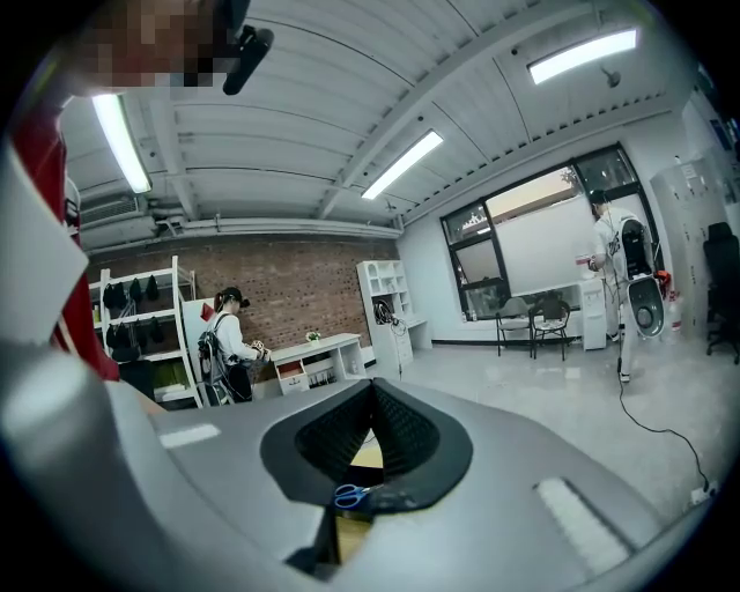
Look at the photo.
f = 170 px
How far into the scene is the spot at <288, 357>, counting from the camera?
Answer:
About 1848 millimetres.
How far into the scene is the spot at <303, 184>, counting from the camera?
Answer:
About 2020 millimetres.
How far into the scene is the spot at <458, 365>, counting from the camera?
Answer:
About 2197 millimetres.
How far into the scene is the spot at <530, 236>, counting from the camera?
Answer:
About 2048 millimetres.
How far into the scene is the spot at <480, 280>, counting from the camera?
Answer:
About 2828 millimetres.
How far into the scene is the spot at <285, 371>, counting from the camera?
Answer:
About 1845 millimetres.
